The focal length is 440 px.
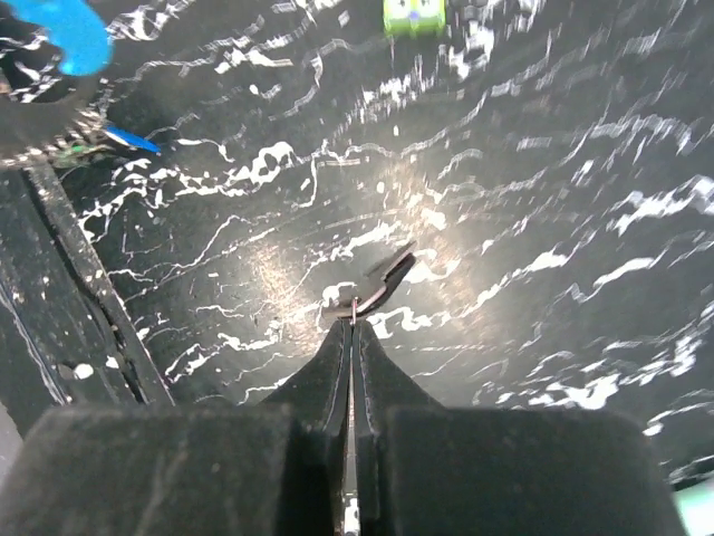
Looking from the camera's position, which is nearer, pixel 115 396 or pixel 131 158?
pixel 131 158

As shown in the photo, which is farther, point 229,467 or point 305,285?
point 305,285

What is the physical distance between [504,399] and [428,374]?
0.232 ft

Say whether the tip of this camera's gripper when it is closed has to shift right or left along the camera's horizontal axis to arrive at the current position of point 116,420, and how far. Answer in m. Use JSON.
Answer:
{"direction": "left", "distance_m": 0.017}

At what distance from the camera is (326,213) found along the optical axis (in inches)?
14.95

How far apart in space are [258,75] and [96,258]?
22.0 centimetres

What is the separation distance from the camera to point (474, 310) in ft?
1.249

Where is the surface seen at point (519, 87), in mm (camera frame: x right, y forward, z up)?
(135, 362, 154)

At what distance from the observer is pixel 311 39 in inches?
14.43

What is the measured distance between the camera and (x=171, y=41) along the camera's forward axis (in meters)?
0.372

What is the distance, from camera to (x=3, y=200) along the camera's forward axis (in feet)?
1.300

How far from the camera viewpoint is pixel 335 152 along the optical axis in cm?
37.4

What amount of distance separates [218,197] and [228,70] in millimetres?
108

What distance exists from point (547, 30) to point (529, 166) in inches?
4.38

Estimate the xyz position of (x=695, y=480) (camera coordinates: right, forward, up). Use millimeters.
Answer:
(300, 384, -184)

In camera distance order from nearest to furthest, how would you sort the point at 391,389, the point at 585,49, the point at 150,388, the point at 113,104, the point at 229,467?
the point at 229,467 → the point at 391,389 → the point at 585,49 → the point at 113,104 → the point at 150,388

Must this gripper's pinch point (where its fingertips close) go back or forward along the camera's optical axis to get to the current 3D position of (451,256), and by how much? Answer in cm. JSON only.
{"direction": "forward", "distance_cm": 22.8}

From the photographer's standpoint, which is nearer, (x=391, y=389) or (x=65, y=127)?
(x=391, y=389)

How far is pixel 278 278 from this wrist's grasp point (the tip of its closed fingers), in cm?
24.8

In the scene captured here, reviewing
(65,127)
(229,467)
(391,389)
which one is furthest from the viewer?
(65,127)

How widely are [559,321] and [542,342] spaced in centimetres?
2.3

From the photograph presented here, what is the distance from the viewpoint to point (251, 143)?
377 millimetres

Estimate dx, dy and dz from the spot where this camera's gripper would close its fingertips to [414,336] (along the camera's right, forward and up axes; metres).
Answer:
(0.051, 0.236, -0.037)

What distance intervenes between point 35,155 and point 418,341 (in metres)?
0.325

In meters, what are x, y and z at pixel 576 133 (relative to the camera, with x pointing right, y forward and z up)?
(0.183, 0.363, 0.116)

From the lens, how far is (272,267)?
386mm

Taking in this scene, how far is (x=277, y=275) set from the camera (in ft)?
1.269
